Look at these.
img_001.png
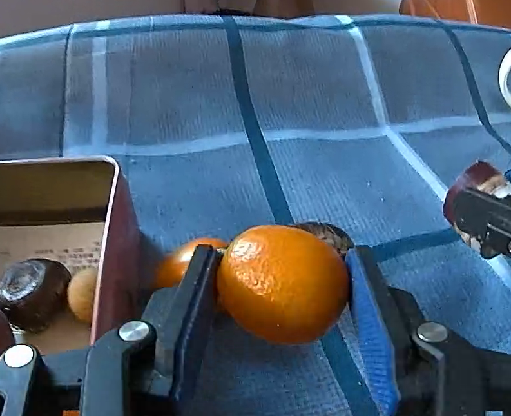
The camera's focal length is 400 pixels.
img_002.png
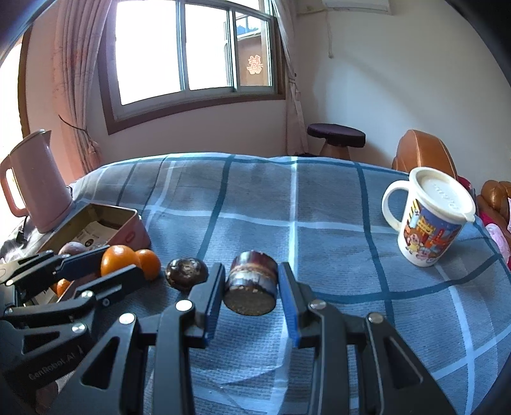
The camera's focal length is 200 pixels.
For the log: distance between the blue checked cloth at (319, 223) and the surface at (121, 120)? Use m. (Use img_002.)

The distance is about 1.228 m.

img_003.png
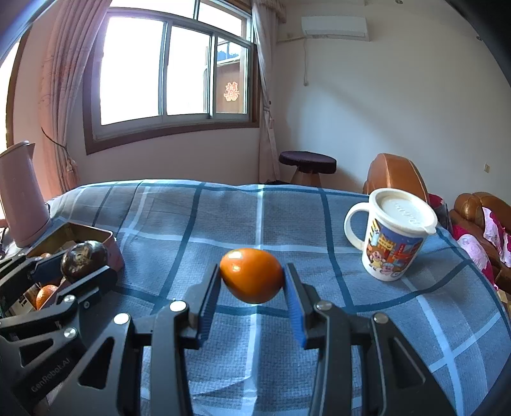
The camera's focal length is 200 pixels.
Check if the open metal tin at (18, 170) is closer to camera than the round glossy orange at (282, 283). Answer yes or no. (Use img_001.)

No.

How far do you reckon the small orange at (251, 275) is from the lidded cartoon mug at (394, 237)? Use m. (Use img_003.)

The distance is about 0.171 m.

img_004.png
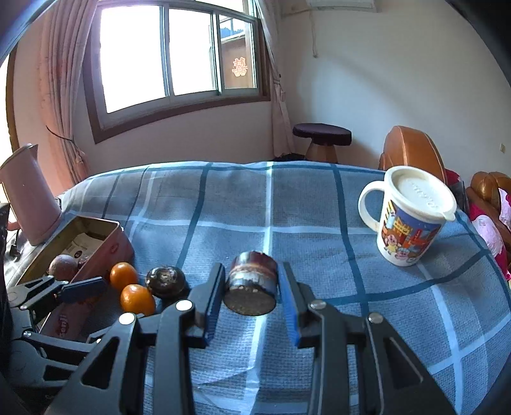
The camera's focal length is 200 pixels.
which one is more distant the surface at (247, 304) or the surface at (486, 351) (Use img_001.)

the surface at (247, 304)

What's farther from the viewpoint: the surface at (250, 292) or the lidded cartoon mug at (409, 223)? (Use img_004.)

The lidded cartoon mug at (409, 223) lies farther out.

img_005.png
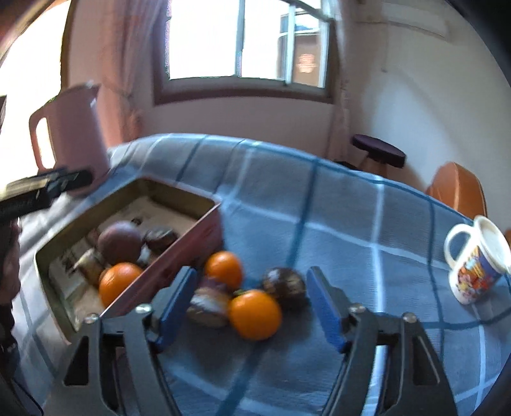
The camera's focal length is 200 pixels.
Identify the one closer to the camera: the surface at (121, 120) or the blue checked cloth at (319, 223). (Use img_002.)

Looks like the blue checked cloth at (319, 223).

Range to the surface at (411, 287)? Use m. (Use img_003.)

Its depth is about 0.179 m.

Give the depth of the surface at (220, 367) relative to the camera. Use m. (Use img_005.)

Depth: 0.113 m.

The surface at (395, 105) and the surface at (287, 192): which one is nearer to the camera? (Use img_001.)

The surface at (287, 192) is closest.

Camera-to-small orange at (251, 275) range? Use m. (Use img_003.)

Close to 0.105 m.

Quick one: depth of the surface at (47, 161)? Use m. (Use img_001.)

It's roughly 0.182 m from the lens.

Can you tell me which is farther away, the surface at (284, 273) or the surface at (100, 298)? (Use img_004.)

The surface at (100, 298) is more distant.

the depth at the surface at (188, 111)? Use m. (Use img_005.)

Approximately 1.027 m.

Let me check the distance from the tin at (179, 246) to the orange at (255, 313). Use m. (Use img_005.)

Estimated: 0.081 m.

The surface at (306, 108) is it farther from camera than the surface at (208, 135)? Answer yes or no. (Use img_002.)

Yes.

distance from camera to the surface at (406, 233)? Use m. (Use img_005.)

Somewhere near 0.210 m.

